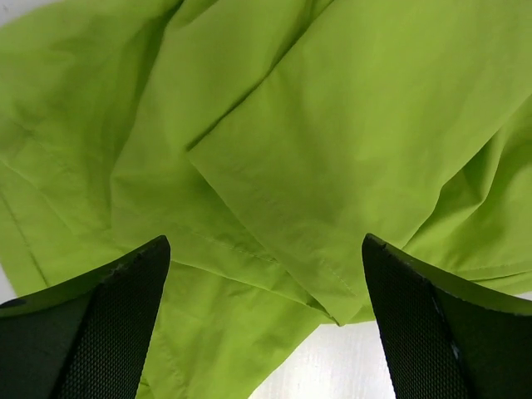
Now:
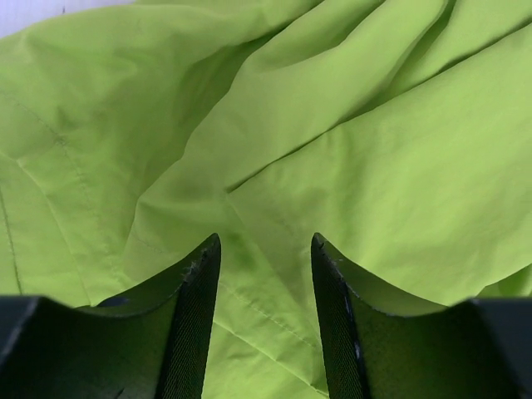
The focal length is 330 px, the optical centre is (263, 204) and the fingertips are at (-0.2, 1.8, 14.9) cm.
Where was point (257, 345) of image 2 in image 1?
[250, 281]
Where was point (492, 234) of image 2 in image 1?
[437, 128]
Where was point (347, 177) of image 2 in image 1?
[293, 115]
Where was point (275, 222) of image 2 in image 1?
[241, 170]
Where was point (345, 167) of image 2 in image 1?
[290, 108]
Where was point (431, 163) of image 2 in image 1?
[362, 75]
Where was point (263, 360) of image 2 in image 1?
[260, 292]
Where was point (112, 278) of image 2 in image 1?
[113, 249]
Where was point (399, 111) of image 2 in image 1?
[321, 33]
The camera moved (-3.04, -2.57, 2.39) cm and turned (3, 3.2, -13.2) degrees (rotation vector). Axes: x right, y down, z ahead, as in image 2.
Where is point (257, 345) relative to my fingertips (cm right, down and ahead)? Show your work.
In image 1: (250, 281)
Lens distortion: small
Corrected for the turn = (250, 281) rotated by (-3, -3.2, 13.2) degrees = (212, 293)
Disparity in y = 293 - 345 = -52 px
Pixels from centre = 293 - 204 = 89 px
Depth = (focal length * move down - pixels from centre * move ahead) / disparity = (330 * (-2.57) - 89 * 2.39) / (-52) = (-848.1 - 212.71) / (-52) = -1060.81 / (-52) = 20.4 cm
Right of the camera = (x - centre x) * depth / focal length = (257 - 263) * 20.4 / 330 = -0.4 cm
Down from the camera = (y - centre y) * depth / focal length = (345 - 204) * 20.4 / 330 = 8.7 cm
From the fingertips = (right, down, depth) - fingertips = (-0.4, 8.7, 20.4) - (-0.2, 1.8, 14.9) = (-0.2, 6.9, 5.5) cm
Between the fingers? no
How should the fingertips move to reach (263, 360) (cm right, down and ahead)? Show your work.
In image 1: (260, 292)
Lens distortion: small
Corrected for the turn = (260, 292) rotated by (-3, -3.2, 13.2) degrees = (219, 306)
Disparity in y = 306 - 360 = -54 px
Pixels from centre = 306 - 204 = 102 px
Depth = (focal length * move down - pixels from centre * move ahead) / disparity = (330 * (-2.57) - 102 * 2.39) / (-54) = (-848.1 - 243.78) / (-54) = -1091.88 / (-54) = 20.2 cm
Right of the camera = (x - centre x) * depth / focal length = (263 - 263) * 20.2 / 330 = 0.0 cm
Down from the camera = (y - centre y) * depth / focal length = (360 - 204) * 20.2 / 330 = 9.5 cm
From the fingertips = (right, down, depth) - fingertips = (0.0, 9.5, 20.2) - (-0.2, 1.8, 14.9) = (0.2, 7.7, 5.3) cm
Between the fingers? no
